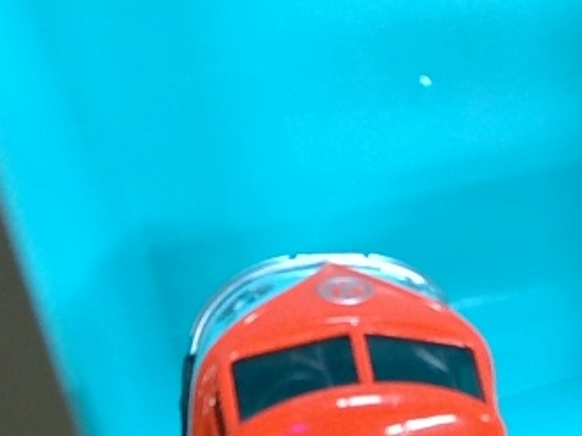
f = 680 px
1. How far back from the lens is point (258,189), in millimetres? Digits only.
250
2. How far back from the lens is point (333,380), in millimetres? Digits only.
100
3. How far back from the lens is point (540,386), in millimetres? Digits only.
308
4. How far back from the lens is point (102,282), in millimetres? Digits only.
228
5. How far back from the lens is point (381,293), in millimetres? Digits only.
118
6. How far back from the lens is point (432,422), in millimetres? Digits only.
94
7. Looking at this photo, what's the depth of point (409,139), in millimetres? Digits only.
255
